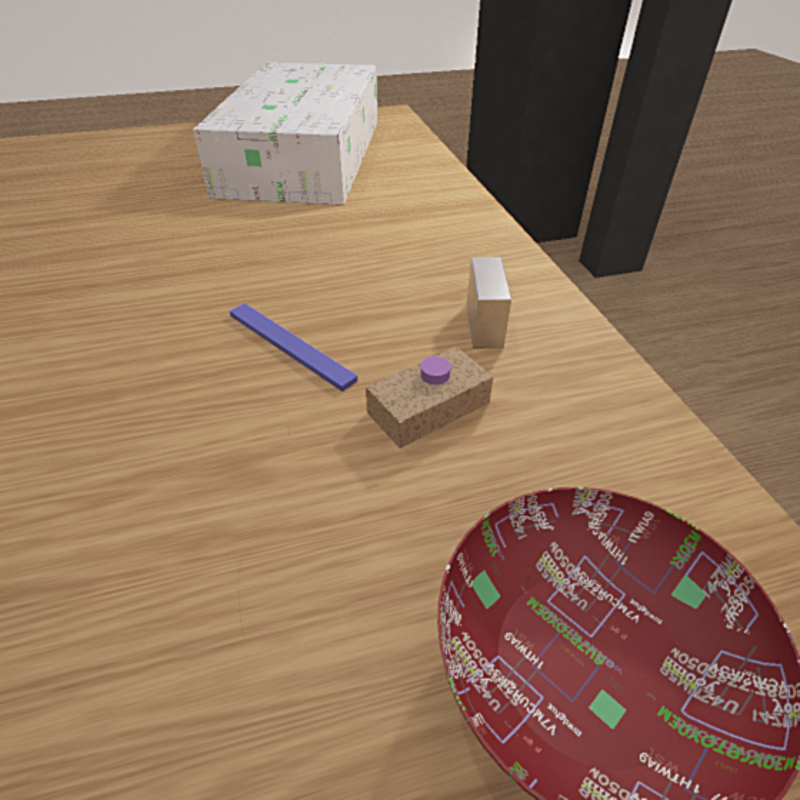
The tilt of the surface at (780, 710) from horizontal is 62 degrees.
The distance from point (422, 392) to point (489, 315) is 8.6cm.
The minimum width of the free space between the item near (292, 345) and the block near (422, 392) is 2.6cm.
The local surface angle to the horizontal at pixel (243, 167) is 90 degrees.
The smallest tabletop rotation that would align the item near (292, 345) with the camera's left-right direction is 43 degrees.
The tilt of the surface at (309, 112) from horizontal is 0 degrees.
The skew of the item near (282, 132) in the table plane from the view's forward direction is 6 degrees.
